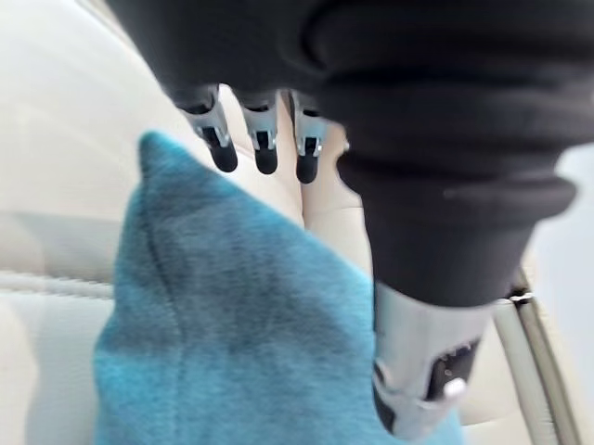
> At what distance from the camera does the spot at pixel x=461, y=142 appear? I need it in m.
Depth: 0.042 meters.
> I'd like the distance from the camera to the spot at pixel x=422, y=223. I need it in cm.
Somewhere near 4.8 centimeters.
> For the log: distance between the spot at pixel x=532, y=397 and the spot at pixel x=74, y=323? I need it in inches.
Estimated: 19.3 inches.
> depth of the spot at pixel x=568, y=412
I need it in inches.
That's 13.9 inches.
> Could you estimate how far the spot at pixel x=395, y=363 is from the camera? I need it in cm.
Close to 6.9 centimeters.
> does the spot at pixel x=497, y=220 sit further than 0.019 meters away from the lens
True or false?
True.
